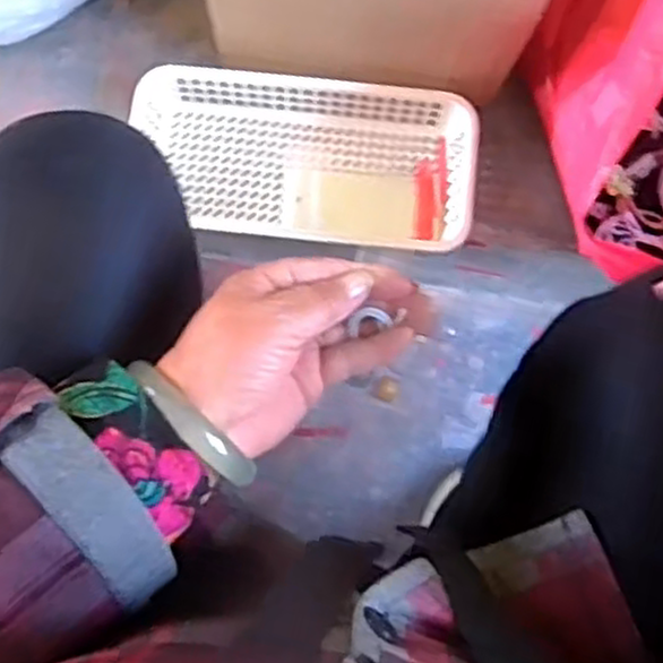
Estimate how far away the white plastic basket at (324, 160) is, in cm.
66.7
